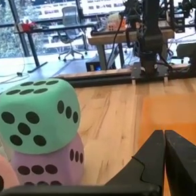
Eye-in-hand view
what is distance of the point at [45, 25] to the camera
(A) 4531 mm
(B) 8738 mm
A
How far away from the viewer does the purple die at [51, 165] sit?
(A) 318 mm
(B) 1385 mm
(C) 663 mm
(D) 2890 mm
A
Could you estimate how far the point at [115, 61] is from the camera?
(A) 6545 mm
(B) 4386 mm
(C) 2939 mm
(D) 9768 mm
C
Tell me how far into the scene the point at [143, 64] sits, measured from the camera.
(A) 1528 mm
(B) 713 mm
B
am i right that the point at [63, 169] is further from camera than the point at [47, 67]
(A) No
(B) Yes
A
As seen in the photo, which lies farther from the camera: the point at [95, 147] or the point at [3, 143]?
(A) the point at [95, 147]
(B) the point at [3, 143]
A
